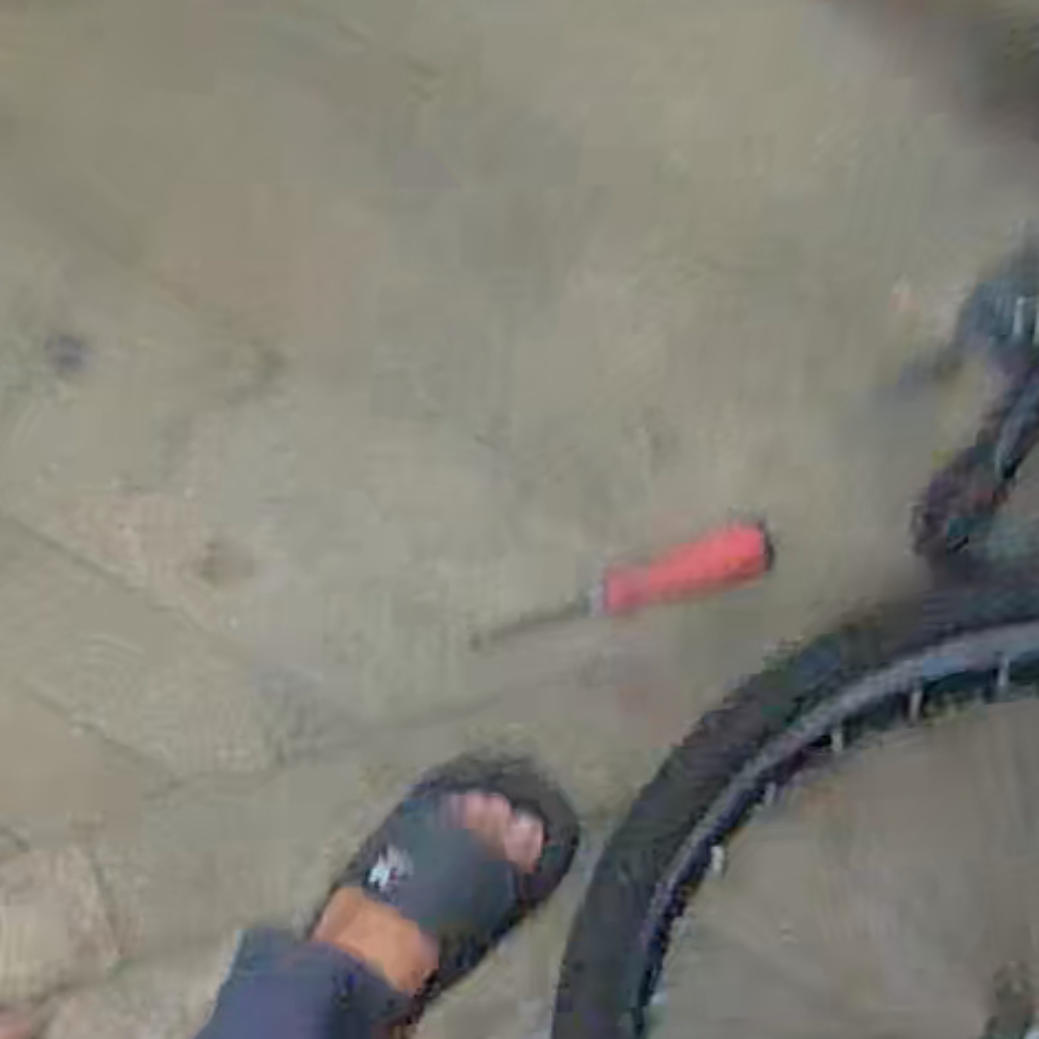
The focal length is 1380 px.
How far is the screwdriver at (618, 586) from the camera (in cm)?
90.6
